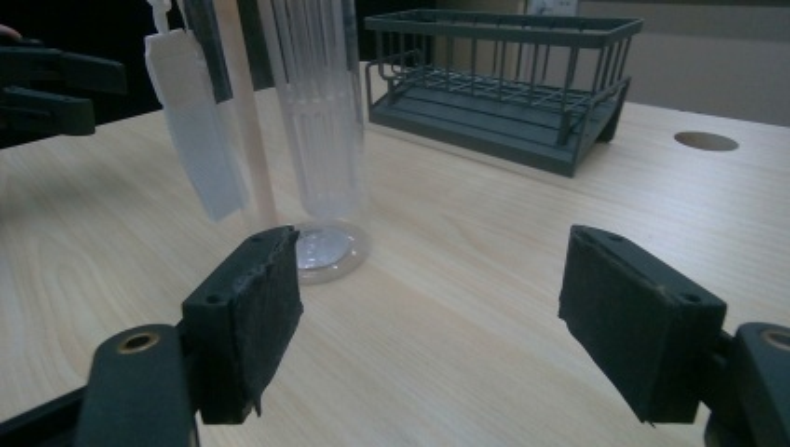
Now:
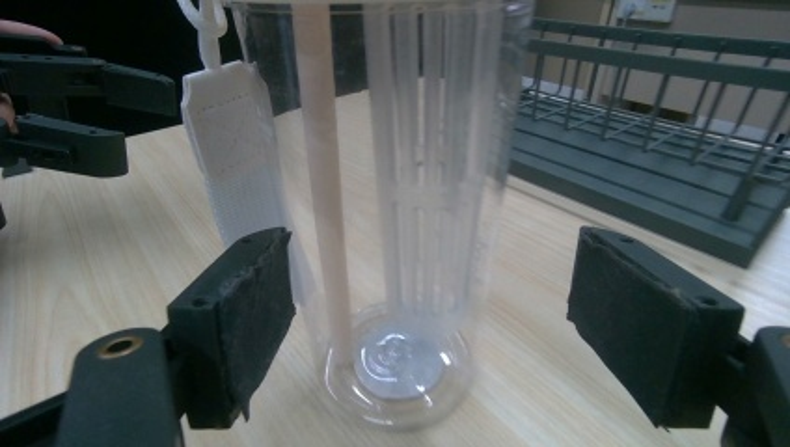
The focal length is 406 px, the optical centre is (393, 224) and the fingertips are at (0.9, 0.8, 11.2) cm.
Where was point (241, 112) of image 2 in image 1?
[185, 62]
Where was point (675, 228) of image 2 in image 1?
[530, 158]
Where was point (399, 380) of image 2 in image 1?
[317, 259]
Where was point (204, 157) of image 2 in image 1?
[162, 91]
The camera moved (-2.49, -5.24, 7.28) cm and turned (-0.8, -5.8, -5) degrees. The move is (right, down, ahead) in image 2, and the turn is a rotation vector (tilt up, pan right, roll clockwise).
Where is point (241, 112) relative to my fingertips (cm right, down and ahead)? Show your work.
Same point in image 1: (185, 62)
Lens distortion: small
Without the rotation = (185, 62) rotated by (0.8, 5.8, 5) degrees = (248, 47)
Shift in y = 47 − 112 = -65 px
Pixels from centre = 47 − 224 = -177 px
Depth = (focal length × move down − pixels from centre × move ahead) ÷ shift = (406 × (-5.24) − (-177) × 7.28) ÷ (-65) = (-2127.44 − (-1288.56)) ÷ (-65) = -838.88 ÷ (-65) = 12.9 cm
Right of the camera = (x − centre x) × depth ÷ focal length = (241 − 393) × 12.9 ÷ 406 = -4.8 cm
Down from the camera = (y − centre y) × depth ÷ focal length = (112 − 224) × 12.9 ÷ 406 = -3.6 cm
From the fingertips = (right, down, depth) − fingertips = (-4.8, -3.6, 12.9) − (0.9, 0.8, 11.2) = (-5.7, -4.4, 1.7) cm
Would closing now pinch that exact spot? no
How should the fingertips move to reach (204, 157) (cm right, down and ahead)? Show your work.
Same point in image 1: (162, 91)
Lens distortion: small
Without the rotation = (162, 91) rotated by (0.8, 5.8, 5) degrees = (224, 74)
Shift in y = 74 − 157 = -83 px
Pixels from centre = 74 − 224 = -150 px
Depth = (focal length × move down − pixels from centre × move ahead) ÷ shift = (406 × (-5.24) − (-150) × 7.28) ÷ (-83) = (-2127.44 − (-1092)) ÷ (-83) = -1035.44 ÷ (-83) = 12.5 cm
Right of the camera = (x − centre x) × depth ÷ focal length = (204 − 393) × 12.5 ÷ 406 = -5.8 cm
Down from the camera = (y − centre y) × depth ÷ focal length = (157 − 224) × 12.5 ÷ 406 = -2.1 cm
From the fingertips = (right, down, depth) − fingertips = (-5.8, -2.1, 12.5) − (0.9, 0.8, 11.2) = (-6.7, -2.9, 1.3) cm
Would closing now pinch that exact spot? no
